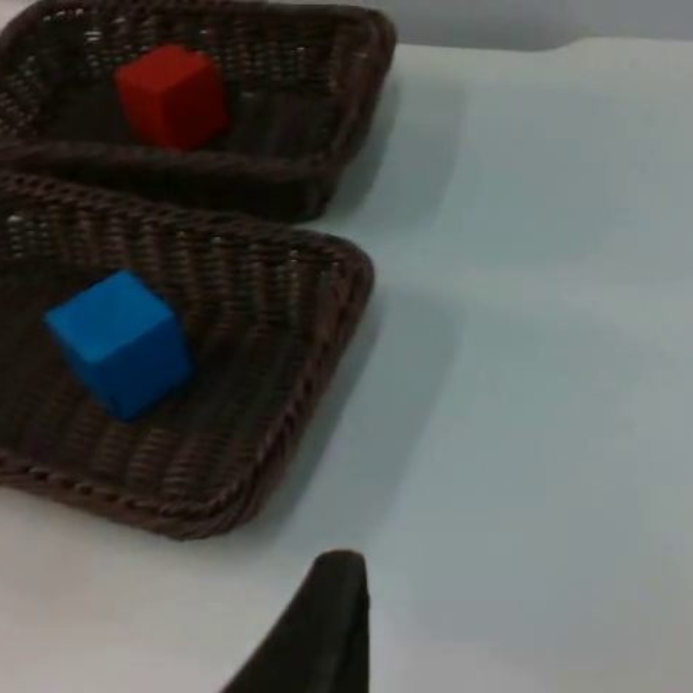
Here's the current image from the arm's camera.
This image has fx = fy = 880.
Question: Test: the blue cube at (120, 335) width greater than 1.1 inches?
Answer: yes

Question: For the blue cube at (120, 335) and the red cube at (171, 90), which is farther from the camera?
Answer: the red cube

